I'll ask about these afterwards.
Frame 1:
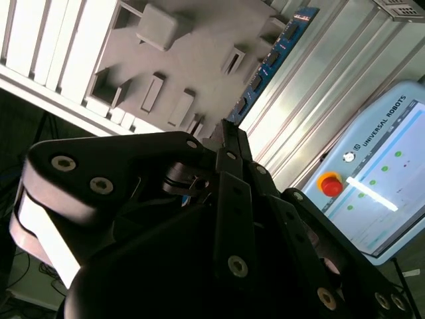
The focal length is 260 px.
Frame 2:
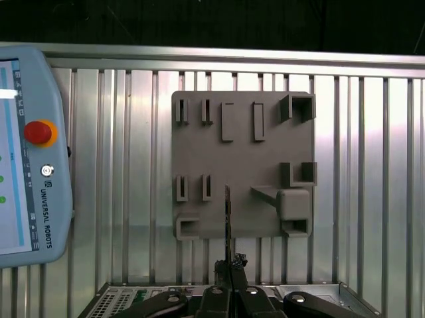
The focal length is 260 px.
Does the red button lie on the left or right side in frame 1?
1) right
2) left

1)

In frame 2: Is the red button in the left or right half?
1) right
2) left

2)

